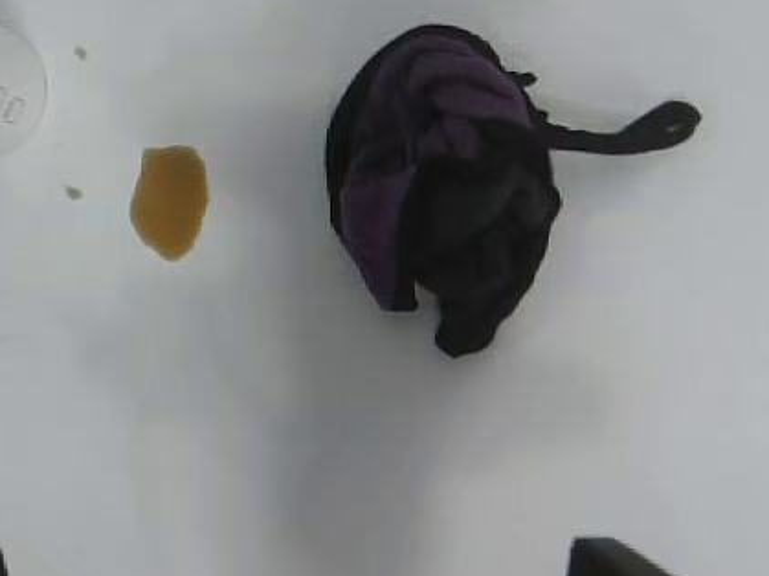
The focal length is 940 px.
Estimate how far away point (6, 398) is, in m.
0.439
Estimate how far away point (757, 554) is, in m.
0.292
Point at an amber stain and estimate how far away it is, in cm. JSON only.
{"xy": [167, 202], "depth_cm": 39.9}
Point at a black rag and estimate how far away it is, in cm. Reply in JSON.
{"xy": [446, 182], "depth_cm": 28.5}
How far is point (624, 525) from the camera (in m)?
0.310
